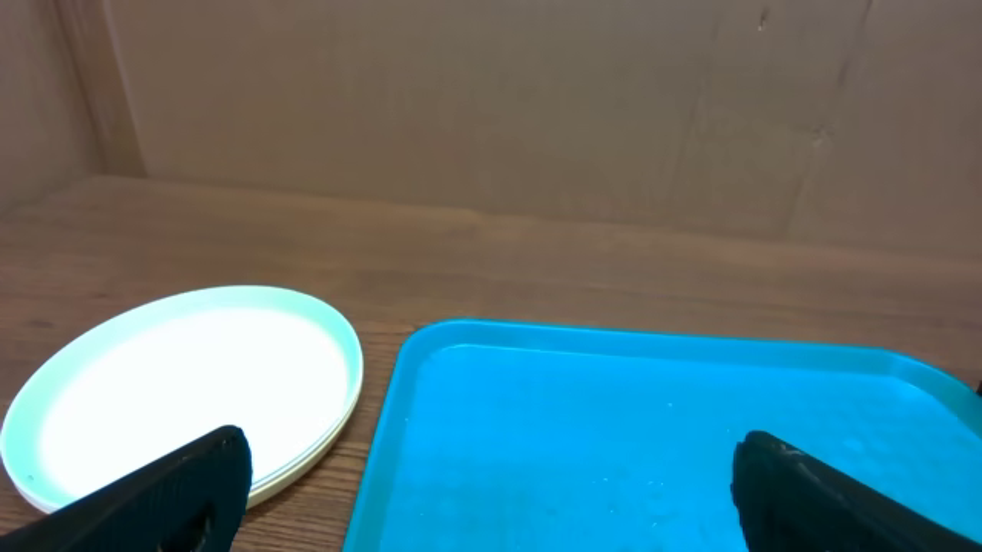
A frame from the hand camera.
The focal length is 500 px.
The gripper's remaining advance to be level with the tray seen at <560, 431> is 7 inches.
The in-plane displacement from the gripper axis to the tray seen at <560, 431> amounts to 2 inches right and 6 inches down.
